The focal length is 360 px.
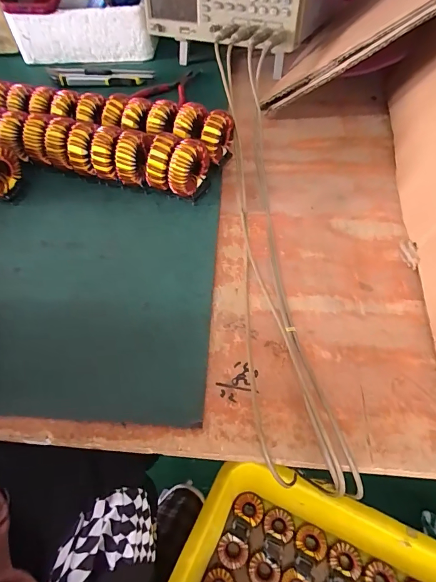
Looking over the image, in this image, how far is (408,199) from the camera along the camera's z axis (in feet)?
1.123

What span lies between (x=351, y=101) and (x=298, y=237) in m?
0.261

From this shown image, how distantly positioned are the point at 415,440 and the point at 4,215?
41.2 centimetres

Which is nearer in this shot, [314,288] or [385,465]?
[385,465]

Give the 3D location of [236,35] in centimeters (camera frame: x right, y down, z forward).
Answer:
(2.1, -29.2, 42.5)

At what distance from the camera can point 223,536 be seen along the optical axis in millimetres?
543

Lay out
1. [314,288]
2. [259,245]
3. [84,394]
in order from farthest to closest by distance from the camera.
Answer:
[259,245] → [314,288] → [84,394]

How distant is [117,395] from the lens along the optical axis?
10.04 inches

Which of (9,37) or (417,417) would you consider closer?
(417,417)

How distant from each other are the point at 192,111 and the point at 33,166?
0.189 metres

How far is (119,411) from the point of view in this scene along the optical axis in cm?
24.8

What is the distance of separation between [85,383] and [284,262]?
0.193 metres

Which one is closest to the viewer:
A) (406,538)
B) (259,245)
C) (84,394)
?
(84,394)

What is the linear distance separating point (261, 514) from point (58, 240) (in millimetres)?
515

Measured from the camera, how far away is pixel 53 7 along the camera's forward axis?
0.502m

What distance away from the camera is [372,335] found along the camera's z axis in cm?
27.3

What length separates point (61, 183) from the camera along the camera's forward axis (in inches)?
15.89

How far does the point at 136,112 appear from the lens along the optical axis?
0.382 metres

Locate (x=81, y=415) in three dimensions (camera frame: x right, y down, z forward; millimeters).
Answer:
(-95, 87, 246)

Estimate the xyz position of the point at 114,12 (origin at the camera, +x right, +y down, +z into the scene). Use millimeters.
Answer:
(-143, -385, 514)

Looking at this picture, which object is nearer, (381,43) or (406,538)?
(381,43)

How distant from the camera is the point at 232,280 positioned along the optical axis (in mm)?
311

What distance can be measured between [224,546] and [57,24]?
80.4cm
